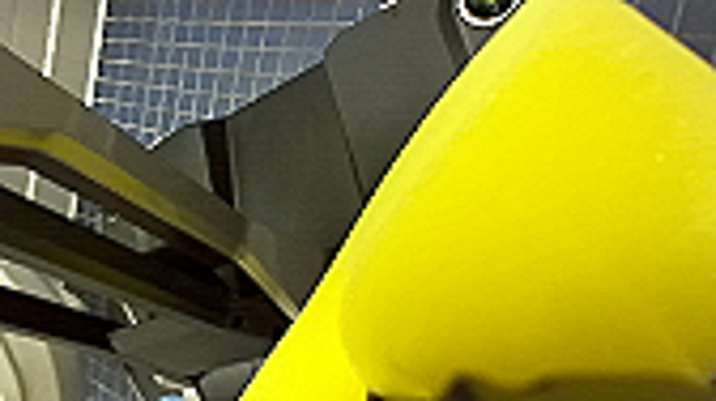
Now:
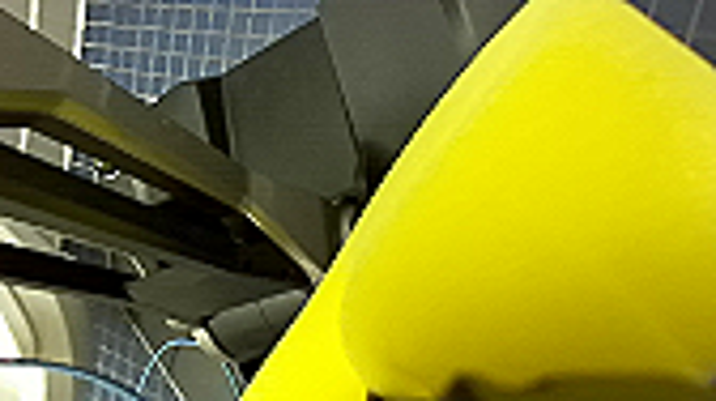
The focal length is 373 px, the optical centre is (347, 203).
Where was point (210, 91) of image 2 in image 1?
[214, 134]
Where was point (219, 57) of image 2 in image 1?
[227, 96]
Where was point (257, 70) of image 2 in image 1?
[263, 112]
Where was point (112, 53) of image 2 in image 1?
[126, 93]
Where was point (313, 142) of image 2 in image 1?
[317, 187]
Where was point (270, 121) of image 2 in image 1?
[274, 164]
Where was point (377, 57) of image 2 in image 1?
[381, 101]
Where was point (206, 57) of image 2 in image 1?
[213, 99]
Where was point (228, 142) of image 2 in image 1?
[230, 186]
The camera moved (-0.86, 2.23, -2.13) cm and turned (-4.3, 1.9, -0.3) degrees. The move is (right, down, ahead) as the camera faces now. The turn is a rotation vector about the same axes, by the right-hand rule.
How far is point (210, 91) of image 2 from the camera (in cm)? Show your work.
In image 1: (214, 134)
Lens distortion: small
Corrected for the turn = (214, 134) rotated by (4.3, -1.9, 0.3) degrees = (198, 103)
Disparity in x = 198 − 210 = -12 px
Pixels from centre = 198 − 347 = -149 px
Depth = (focal length × move right − pixels from centre × move ahead) ÷ disparity = (373 × (-0.86) − (-149) × (-2.13)) ÷ (-12) = (-320.78 − 317.37) ÷ (-12) = -638.15 ÷ (-12) = 53.2 cm
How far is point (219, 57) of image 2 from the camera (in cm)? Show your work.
In image 1: (227, 96)
Lens distortion: small
Corrected for the turn = (227, 96) rotated by (4.3, -1.9, 0.3) degrees = (211, 63)
Disparity in x = 211 − 219 = -8 px, too small to triangulate
Estimated depth ≈ 81.3 cm
